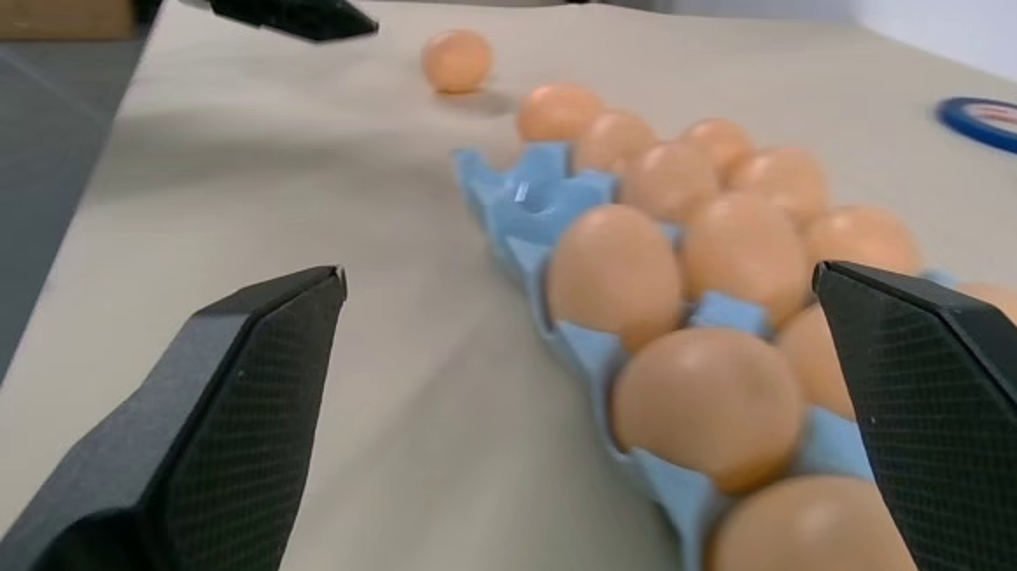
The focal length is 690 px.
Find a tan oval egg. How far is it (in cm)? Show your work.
Location: (709, 398)
Opposite edges: (625, 366), (798, 438)
Size in pixels = sqrt((798 - 625)^2 + (438 - 366)^2) = 187 px
Actual size: about 4.4 cm
Distance = focal length * actual size / size in pixels = 690 * 4.4 / 187 = 16.2 cm
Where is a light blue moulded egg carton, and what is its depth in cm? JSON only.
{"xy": [538, 207], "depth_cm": 28.2}
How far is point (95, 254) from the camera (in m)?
0.256
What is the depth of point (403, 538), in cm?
16.4
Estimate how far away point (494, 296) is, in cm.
25.8
